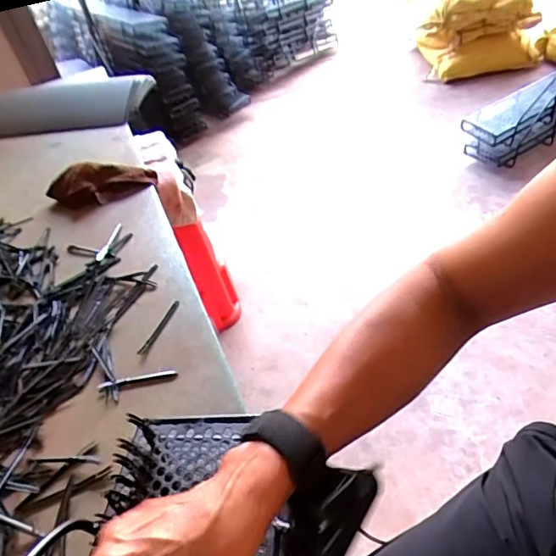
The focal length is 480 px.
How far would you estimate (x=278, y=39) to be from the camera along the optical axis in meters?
1.780

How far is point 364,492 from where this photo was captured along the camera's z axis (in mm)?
301

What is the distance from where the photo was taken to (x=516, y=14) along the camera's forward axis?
76.43 inches

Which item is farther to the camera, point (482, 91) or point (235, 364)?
point (482, 91)

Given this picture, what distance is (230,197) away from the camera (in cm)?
167.1

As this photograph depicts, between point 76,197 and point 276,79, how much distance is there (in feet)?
4.349

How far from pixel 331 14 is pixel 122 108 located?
3.446ft

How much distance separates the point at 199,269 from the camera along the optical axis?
1195 millimetres

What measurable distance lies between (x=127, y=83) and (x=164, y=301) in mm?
620

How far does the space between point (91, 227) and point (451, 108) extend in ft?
4.608

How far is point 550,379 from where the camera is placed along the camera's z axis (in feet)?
3.652

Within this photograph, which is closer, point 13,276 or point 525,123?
point 13,276

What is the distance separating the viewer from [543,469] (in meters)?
0.442

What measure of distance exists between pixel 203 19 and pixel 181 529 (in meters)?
1.733

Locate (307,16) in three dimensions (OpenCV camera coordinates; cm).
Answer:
(10.3, -92.1, 170.3)

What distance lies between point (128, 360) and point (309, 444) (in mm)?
359

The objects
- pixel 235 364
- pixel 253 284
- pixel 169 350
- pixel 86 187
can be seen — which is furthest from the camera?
pixel 253 284

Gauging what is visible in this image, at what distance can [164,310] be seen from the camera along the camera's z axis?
2.095ft

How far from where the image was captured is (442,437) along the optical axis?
1.035 m

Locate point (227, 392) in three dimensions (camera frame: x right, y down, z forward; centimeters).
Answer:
(-5.6, 12.9, 54.1)

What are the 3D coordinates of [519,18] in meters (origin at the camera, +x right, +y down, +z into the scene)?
(0.990, -1.063, 1.977)

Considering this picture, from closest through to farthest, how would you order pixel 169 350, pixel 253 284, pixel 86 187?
pixel 169 350, pixel 86 187, pixel 253 284
